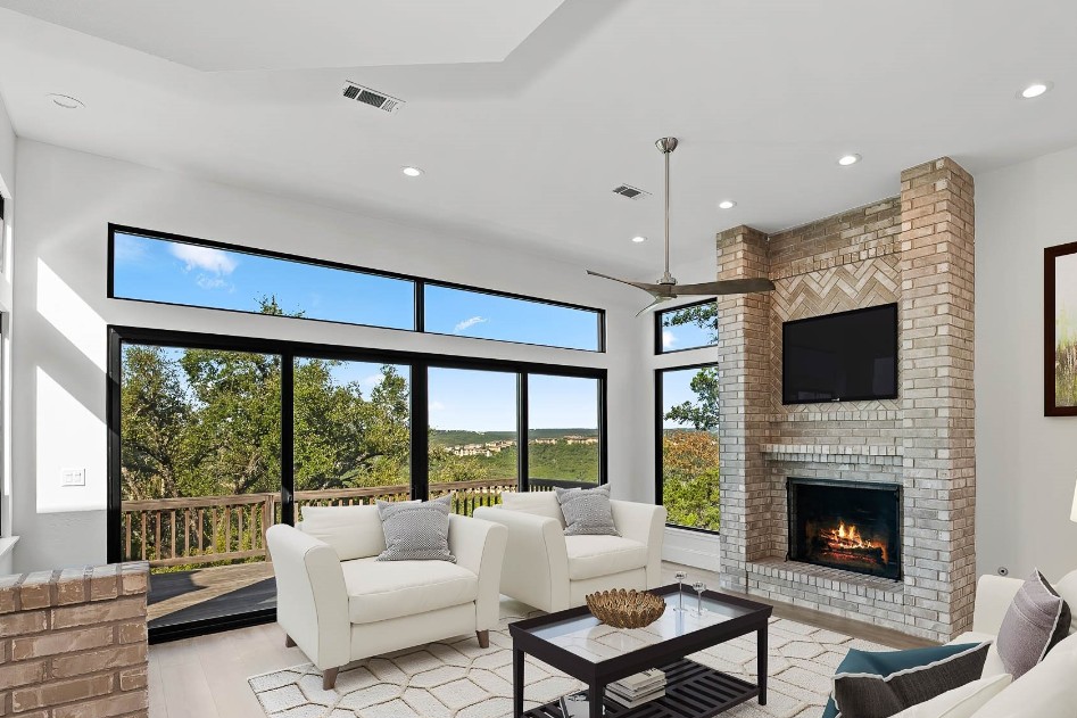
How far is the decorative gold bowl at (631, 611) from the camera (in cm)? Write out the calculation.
Endpoints: (586, 604), (665, 608)
True size ~ 34.5 cm
Apparent size = sqrt((665 - 586)**2 + (608 - 604)**2) = 79 px
Focal length ~ 640 px
Depth = focal length * true size / apparent size = 640 * 34.5 / 79 = 279.5 cm
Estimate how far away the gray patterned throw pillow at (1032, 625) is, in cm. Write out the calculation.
Endpoints: (996, 654), (1059, 595)
True size ~ 24.0 cm
Apparent size = sqrt((1059 - 996)**2 + (654 - 595)**2) = 86 px
Depth = focal length * true size / apparent size = 640 * 24.0 / 86 = 178.6 cm
